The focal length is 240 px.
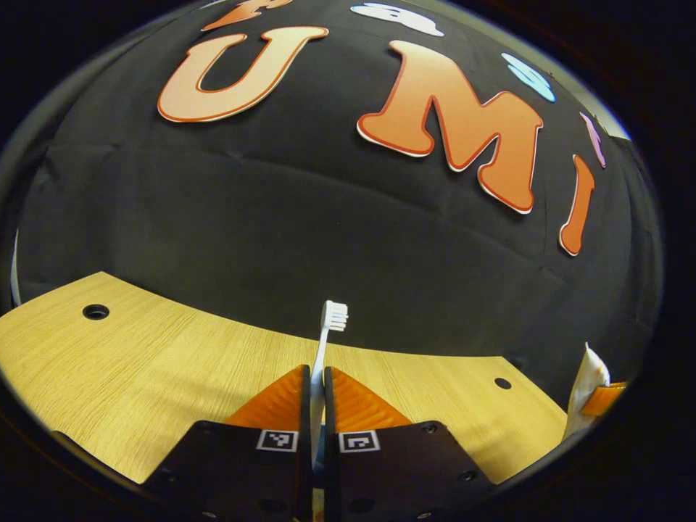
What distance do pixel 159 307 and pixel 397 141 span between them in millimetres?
539

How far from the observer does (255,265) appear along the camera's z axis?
0.359m

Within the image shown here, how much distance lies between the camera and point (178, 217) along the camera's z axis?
1.012 ft

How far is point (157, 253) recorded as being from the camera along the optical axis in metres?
0.322

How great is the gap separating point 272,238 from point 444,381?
0.450 m

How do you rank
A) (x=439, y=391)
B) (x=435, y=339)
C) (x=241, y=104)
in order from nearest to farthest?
(x=241, y=104) → (x=439, y=391) → (x=435, y=339)

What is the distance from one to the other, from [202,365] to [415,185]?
17.75 inches

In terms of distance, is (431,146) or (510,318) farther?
(510,318)

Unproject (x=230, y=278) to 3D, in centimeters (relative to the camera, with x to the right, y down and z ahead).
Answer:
(-20.0, 3.3, 36.0)

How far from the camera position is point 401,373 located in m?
0.390

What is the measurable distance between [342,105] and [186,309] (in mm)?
500

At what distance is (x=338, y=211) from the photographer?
347 mm

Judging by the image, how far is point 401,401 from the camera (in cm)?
30.3

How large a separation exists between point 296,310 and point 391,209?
10.04 inches

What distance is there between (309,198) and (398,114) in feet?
0.720

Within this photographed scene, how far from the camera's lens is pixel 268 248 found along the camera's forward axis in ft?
1.157

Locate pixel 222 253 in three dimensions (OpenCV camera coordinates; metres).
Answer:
(-0.206, -0.015, 0.343)

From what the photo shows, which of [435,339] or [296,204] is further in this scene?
[435,339]

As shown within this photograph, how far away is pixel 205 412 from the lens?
17.3 cm

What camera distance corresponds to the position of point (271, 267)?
36.4 centimetres

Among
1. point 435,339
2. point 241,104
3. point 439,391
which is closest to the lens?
point 241,104

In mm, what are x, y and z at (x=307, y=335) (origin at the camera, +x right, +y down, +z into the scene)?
(-75, 163, 422)
